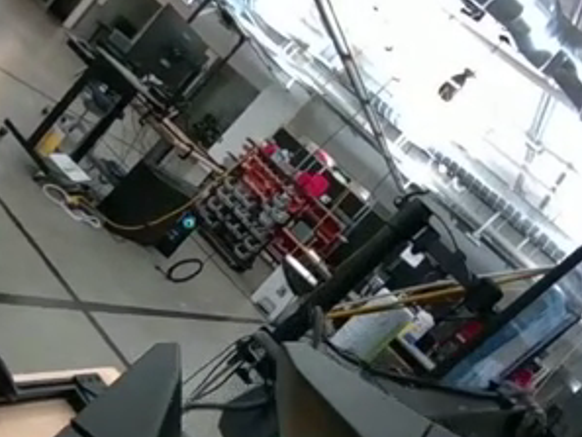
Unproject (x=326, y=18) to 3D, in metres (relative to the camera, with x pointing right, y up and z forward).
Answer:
(0.248, 1.576, 5.253)

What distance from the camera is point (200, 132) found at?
520.9 cm

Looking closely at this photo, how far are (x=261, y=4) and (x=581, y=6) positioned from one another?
8.041 feet

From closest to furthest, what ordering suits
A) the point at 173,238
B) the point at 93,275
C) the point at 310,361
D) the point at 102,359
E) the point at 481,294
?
the point at 310,361 → the point at 481,294 → the point at 102,359 → the point at 93,275 → the point at 173,238

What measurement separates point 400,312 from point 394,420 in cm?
150.0

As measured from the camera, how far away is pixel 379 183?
5236mm

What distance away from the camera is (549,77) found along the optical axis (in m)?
4.295

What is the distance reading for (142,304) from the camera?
401.5cm

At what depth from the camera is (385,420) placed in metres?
0.078

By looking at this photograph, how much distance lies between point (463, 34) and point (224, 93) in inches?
71.26

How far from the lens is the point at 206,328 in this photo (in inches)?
181.63

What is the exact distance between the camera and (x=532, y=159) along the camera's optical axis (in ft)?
16.166

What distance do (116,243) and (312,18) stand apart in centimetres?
242.8

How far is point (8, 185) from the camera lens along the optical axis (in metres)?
3.835

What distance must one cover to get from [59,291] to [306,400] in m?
3.418

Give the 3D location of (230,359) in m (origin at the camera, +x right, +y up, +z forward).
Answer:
(-0.134, -0.307, 1.367)

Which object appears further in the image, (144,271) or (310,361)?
(144,271)

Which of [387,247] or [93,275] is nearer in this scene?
[387,247]

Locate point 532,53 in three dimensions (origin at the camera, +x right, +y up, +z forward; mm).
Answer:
(1452, 1008, 4306)

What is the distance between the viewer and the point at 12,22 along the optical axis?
18.446 ft

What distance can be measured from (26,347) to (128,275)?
1.698 meters

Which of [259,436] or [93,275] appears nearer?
[259,436]

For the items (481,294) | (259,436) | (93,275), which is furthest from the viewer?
(93,275)
